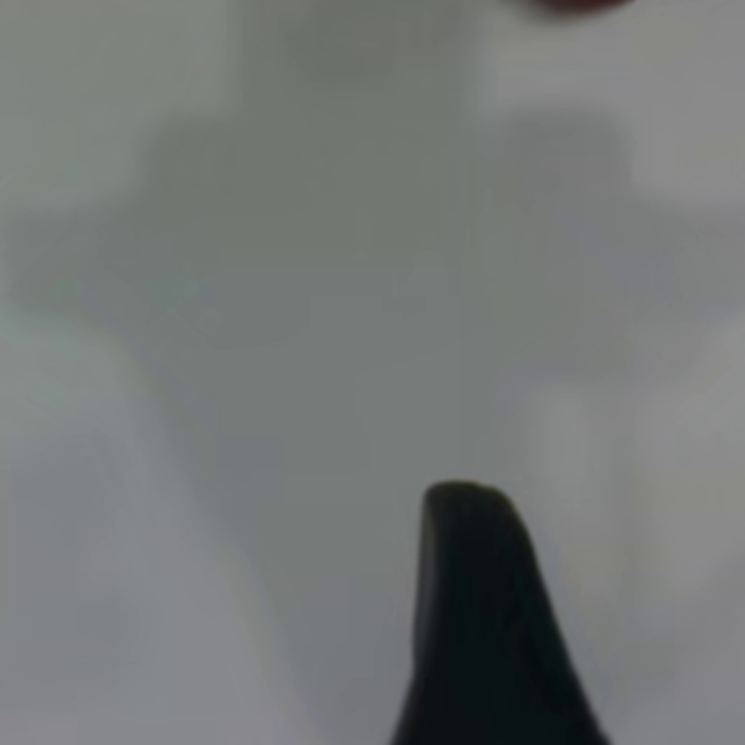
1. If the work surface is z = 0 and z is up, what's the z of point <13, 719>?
0.0 cm
